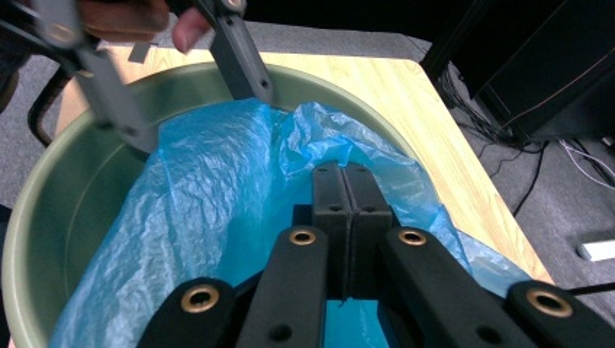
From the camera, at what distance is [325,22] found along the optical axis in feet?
4.527

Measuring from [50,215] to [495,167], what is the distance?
5.353 ft

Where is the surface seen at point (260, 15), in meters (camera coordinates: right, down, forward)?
(-0.191, -0.650, 1.289)

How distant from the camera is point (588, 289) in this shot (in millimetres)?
926

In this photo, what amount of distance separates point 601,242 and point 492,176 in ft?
1.560

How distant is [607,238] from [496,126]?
2.145 ft

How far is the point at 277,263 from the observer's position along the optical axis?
0.211 feet

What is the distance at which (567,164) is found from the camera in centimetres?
158.4

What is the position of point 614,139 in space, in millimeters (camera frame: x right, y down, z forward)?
(1679, -184, 1713)

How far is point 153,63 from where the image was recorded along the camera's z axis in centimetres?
46.7

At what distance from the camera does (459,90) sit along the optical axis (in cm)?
153.0

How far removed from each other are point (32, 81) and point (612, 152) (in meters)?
2.717

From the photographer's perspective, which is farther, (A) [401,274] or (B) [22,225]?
(B) [22,225]

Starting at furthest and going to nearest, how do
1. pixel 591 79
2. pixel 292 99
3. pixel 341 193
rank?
pixel 591 79
pixel 292 99
pixel 341 193

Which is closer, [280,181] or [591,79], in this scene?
[280,181]

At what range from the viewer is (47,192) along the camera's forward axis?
0.147 meters

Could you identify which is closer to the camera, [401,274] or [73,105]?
[401,274]

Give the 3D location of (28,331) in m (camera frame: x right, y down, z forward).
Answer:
(-0.101, 0.057, 0.114)

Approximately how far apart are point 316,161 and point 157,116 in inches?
5.05

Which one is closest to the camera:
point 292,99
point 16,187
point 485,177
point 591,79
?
point 292,99

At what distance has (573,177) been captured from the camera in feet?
5.043

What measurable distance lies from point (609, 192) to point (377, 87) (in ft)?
5.559

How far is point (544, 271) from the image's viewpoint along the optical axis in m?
0.428
